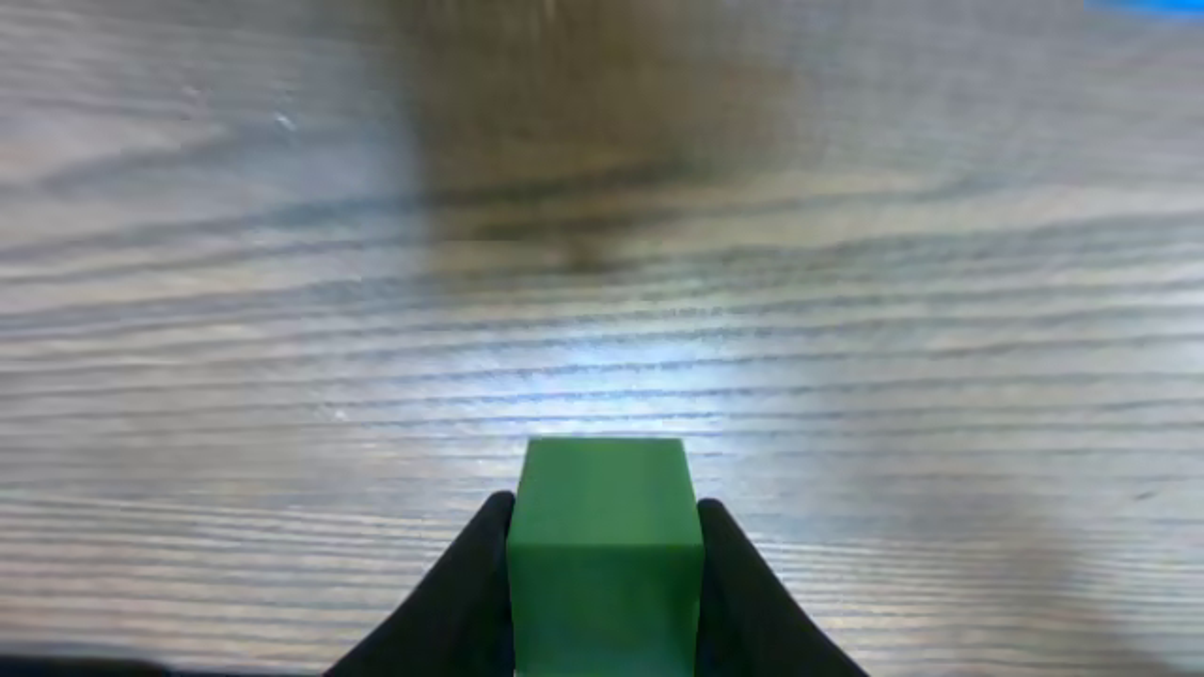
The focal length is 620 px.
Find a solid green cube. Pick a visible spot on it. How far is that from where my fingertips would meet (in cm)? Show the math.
Where the fingertips would meet: at (605, 527), depth: about 9.8 cm
Solid green cube: at (604, 544), depth: about 8.0 cm
Forward = object depth - fingertip depth = 8.0 - 9.8 = -1.8 cm
Right of the fingertips: about 0.0 cm
Down from the fingertips: about -0.3 cm
Straight-line distance = sqrt(forward^2 + right^2 + down^2) = sqrt((-1.8)^2 + 0.0^2 + (-0.3)^2) = 1.8 cm
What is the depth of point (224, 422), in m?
0.185
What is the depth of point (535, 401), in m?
0.181
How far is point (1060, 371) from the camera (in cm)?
17.6
